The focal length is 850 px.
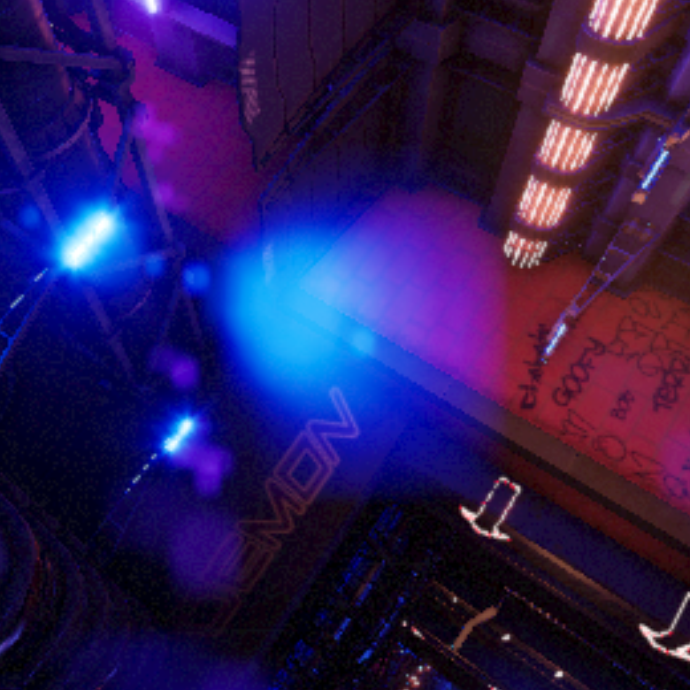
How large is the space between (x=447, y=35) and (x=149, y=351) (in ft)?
27.5

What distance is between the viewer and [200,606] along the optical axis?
17.5 meters

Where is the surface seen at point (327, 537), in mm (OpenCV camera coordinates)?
(-545, 3851, 18005)

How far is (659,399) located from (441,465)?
436 centimetres

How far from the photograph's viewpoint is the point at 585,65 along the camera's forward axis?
13.3 m

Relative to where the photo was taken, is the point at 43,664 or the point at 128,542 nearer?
the point at 43,664

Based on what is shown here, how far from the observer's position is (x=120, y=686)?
14211 mm

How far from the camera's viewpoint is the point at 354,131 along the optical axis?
54.2ft

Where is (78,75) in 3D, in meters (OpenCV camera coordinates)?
(-3.74, -3.77, 11.10)

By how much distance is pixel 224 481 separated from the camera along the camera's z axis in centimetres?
1862

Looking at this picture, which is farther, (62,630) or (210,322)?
(210,322)

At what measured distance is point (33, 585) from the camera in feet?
29.2

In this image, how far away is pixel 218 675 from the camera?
16.8 metres

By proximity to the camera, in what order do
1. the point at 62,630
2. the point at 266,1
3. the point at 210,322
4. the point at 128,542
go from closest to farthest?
the point at 62,630, the point at 266,1, the point at 128,542, the point at 210,322

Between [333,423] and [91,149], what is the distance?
30.4ft

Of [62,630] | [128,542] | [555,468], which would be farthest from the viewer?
[128,542]

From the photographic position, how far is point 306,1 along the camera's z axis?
11.8 meters

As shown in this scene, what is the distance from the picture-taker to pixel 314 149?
15.3 metres

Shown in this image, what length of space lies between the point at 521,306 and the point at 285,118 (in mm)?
7172

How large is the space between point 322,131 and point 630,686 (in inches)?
731

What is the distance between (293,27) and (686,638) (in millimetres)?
13509

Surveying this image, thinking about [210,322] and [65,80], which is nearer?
[65,80]

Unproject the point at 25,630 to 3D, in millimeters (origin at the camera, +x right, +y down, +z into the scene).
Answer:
(-3441, 3023, 8813)
